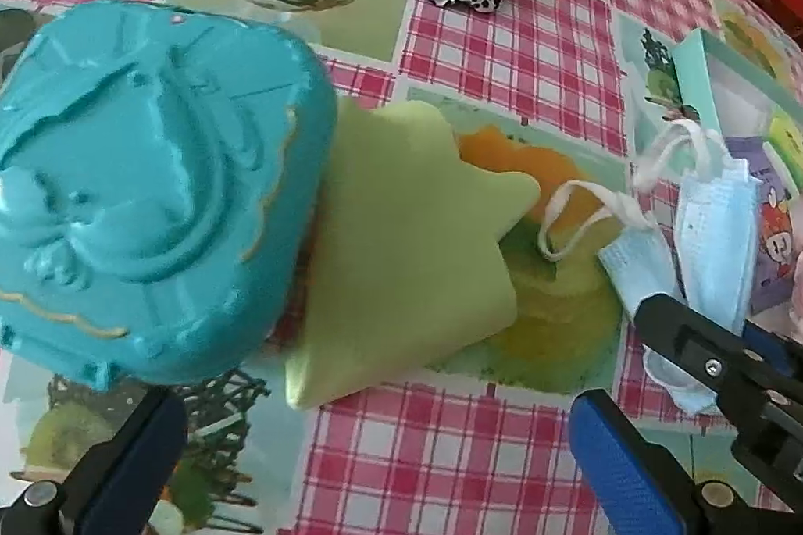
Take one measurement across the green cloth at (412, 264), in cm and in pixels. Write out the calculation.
Actual span ≈ 8.8 cm
Edges: (382, 383), (449, 124)
Span in the image = √((449 - 382)² + (383 - 124)²) = 268 px
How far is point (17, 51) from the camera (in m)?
0.162
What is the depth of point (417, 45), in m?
0.205
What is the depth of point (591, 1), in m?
0.247
